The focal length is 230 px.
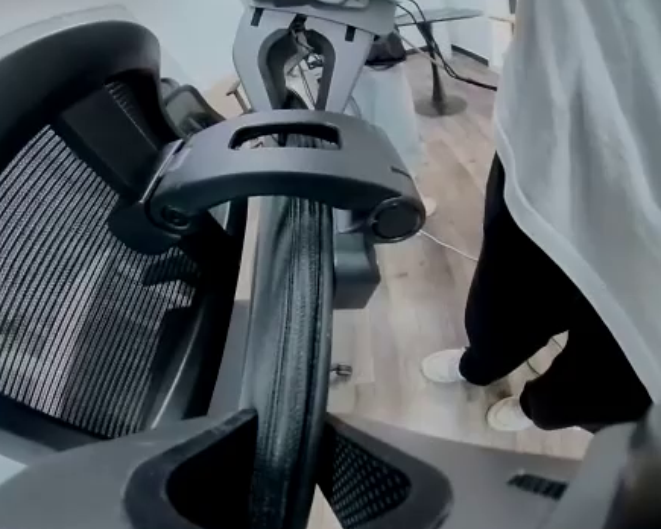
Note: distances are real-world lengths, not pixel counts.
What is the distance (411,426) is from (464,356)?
29.9 cm

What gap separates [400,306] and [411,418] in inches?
16.92

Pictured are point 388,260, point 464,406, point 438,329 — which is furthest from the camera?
point 388,260

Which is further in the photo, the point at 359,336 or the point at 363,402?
the point at 359,336

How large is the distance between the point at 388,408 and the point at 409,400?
81 mm

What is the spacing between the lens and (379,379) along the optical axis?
79.4cm

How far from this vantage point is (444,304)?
881 mm

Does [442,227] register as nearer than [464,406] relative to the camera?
No

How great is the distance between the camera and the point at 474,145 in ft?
4.264

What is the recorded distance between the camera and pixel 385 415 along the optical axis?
2.324ft

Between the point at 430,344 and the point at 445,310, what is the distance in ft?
0.481

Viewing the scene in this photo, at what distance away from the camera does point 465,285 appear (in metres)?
0.900

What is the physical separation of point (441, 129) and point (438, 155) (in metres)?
0.305

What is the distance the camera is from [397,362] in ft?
2.666

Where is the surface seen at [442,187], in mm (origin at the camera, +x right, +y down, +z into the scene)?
(591, -409, 1186)

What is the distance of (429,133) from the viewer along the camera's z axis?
57.76 inches

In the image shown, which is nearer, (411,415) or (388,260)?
(411,415)

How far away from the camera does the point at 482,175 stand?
1.163 metres

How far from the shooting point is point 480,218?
103.5 cm

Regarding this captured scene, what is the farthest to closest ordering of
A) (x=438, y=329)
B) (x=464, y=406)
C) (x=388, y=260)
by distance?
(x=388, y=260)
(x=438, y=329)
(x=464, y=406)

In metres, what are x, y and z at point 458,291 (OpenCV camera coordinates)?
(0.517, 0.093, 0.896)

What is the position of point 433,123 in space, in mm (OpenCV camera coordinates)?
(737, -987, 1510)

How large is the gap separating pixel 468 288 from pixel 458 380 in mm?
366
